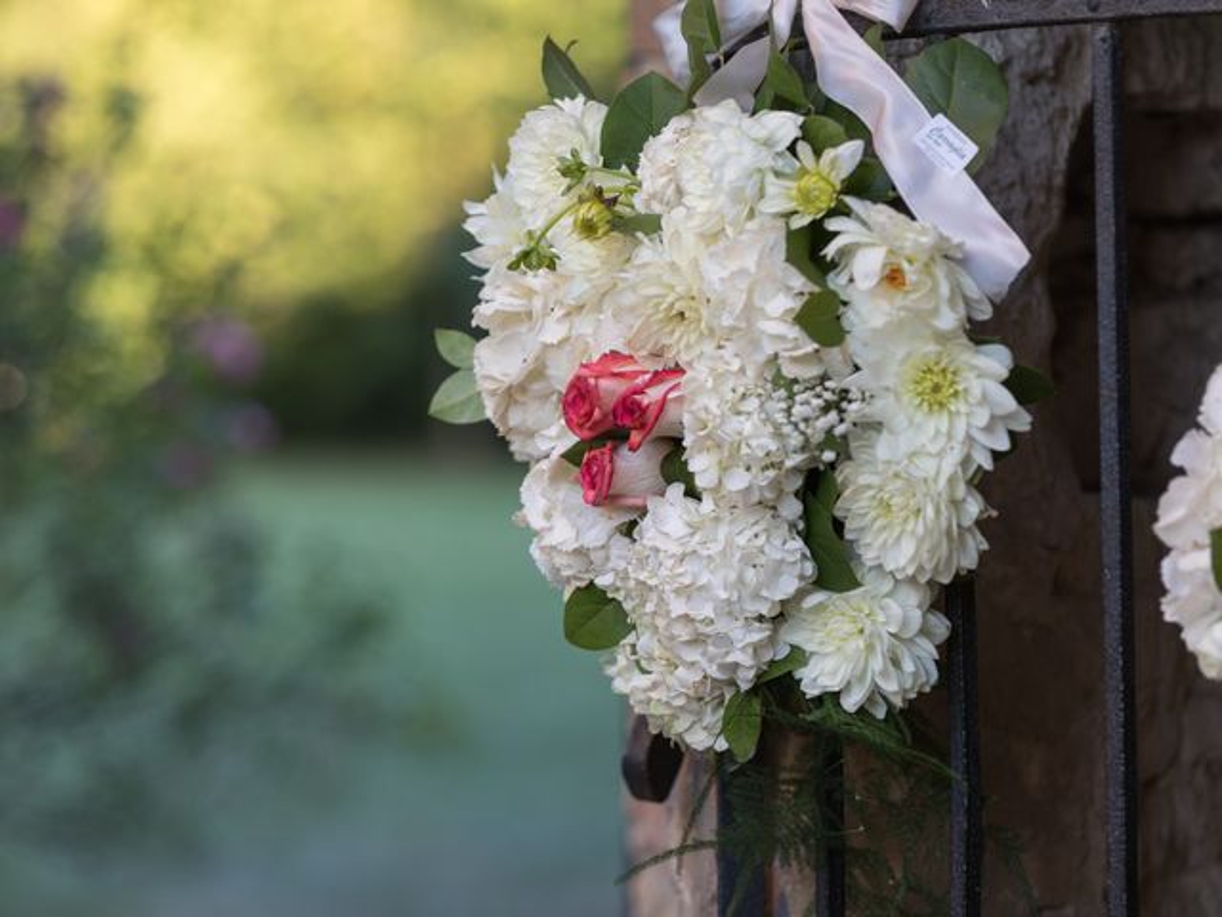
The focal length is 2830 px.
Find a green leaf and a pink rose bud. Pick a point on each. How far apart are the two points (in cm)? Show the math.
Green leaf: pixel (963, 90), depth ≈ 167.9 cm
Pink rose bud: pixel (623, 474), depth ≈ 172.3 cm
Offset in the image plane ≈ 30.4 cm
Depth offset = 172.3 - 167.9 = 4.4 cm
Distance = √(offset in the image plane² + depth offset²) = √(30.4² + 4.4²) = 30.7 cm
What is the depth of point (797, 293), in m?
1.63
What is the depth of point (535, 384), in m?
1.79
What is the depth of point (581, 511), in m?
1.75
